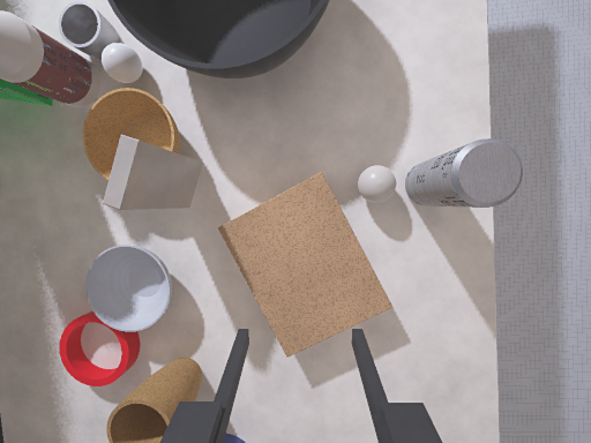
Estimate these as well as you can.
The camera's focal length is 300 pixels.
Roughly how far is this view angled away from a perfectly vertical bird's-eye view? 6 deg
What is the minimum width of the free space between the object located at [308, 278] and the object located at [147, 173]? 5.4 cm
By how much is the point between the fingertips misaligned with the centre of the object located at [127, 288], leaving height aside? 22.2 cm
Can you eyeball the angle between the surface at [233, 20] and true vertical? 90 deg
